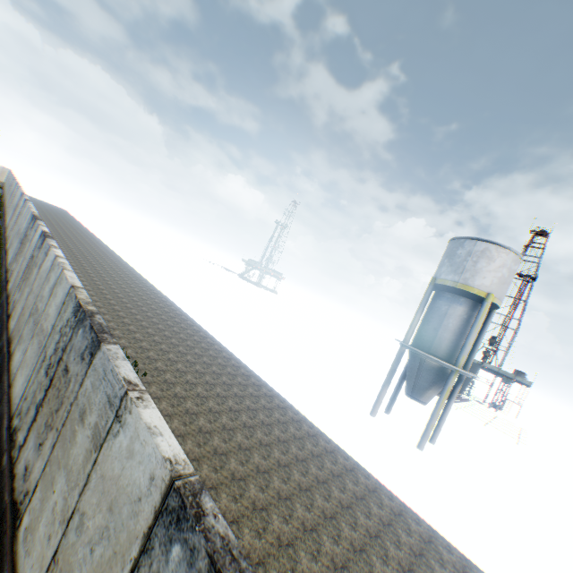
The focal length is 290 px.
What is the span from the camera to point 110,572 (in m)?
2.39

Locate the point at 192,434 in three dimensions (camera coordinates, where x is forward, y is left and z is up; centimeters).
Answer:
(901, 294, -466)

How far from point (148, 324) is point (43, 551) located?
14607 millimetres

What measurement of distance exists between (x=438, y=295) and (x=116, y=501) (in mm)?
19380

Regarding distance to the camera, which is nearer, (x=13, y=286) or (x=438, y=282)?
(x=13, y=286)

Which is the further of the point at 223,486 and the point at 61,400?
the point at 223,486

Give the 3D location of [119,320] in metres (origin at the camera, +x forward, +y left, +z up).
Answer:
(15.45, 9.00, -1.86)

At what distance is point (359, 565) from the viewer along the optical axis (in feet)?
23.0

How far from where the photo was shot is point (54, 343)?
5.24 m

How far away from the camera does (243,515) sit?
6945 millimetres

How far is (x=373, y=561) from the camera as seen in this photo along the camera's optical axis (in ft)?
23.9

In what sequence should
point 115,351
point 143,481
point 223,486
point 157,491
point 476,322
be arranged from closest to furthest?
point 157,491 → point 143,481 → point 115,351 → point 223,486 → point 476,322

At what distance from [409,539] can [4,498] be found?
10144 mm

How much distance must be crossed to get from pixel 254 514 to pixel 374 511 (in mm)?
4513

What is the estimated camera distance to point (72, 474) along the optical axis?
3324mm

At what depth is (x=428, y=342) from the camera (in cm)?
1766

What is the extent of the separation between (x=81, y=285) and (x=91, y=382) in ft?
9.69

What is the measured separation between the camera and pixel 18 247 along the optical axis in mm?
12789

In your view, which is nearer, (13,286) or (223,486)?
(223,486)

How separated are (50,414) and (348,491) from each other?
926 centimetres

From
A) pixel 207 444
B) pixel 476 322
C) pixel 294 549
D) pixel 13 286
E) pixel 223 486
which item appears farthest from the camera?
pixel 476 322

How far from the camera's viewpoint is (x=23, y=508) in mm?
3986

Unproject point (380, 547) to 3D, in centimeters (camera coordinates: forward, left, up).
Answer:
(785, -256, -715)
